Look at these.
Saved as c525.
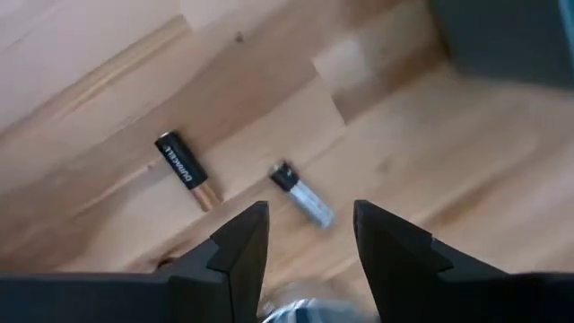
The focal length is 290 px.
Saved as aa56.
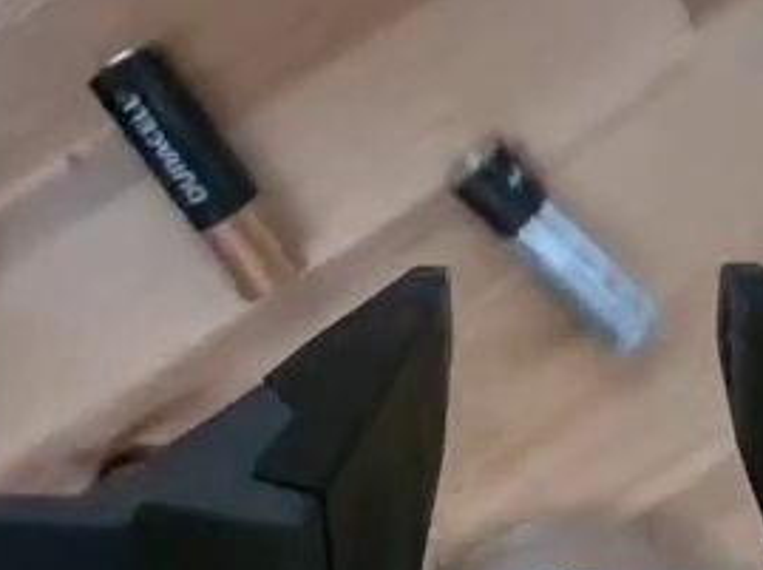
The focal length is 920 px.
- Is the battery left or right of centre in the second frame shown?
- left
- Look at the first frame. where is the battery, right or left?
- left
